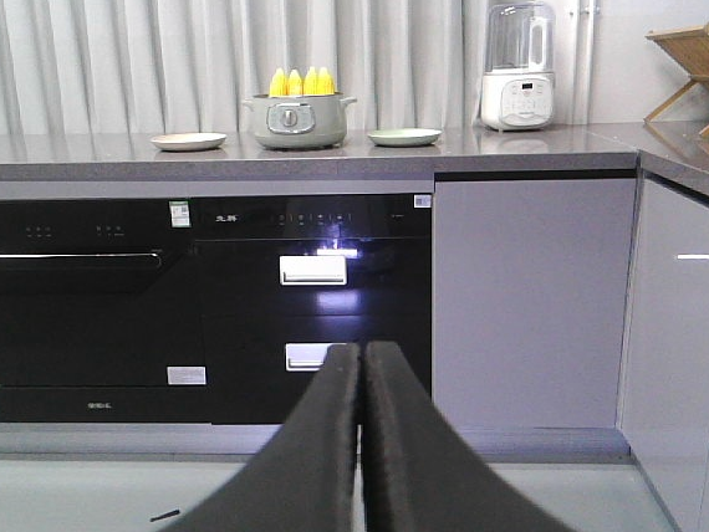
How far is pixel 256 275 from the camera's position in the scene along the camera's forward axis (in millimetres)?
1533

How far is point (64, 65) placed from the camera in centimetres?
201.8

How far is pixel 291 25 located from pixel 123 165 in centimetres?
76.6

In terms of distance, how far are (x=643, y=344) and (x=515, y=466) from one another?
471 mm

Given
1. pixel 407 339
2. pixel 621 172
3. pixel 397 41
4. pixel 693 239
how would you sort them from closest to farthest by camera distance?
pixel 693 239, pixel 621 172, pixel 407 339, pixel 397 41

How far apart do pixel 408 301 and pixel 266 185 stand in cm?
44.5

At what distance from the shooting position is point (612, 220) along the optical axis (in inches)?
55.80

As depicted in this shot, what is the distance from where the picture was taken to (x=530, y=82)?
1.73 metres

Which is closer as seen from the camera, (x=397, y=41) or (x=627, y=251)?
(x=627, y=251)

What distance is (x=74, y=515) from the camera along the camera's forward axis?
1572mm

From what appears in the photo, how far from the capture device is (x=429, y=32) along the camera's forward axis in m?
1.91

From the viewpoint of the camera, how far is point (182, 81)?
2.01 m

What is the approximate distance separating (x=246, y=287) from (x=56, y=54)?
3.668 feet

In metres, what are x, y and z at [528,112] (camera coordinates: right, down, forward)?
(0.497, -0.441, 1.751)

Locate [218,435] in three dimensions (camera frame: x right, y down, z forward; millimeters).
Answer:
(-365, 455, 1703)

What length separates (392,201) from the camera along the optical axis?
144.7 cm

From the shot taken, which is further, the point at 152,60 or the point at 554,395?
the point at 152,60

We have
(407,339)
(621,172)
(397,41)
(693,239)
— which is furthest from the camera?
(397,41)

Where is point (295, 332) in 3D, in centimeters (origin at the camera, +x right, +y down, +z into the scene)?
(-14.9, 16.8, 157.8)

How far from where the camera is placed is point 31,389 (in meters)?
1.70

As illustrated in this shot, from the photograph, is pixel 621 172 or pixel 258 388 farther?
pixel 258 388

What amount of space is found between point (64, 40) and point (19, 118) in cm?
32.3

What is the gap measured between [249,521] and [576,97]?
205.4 cm
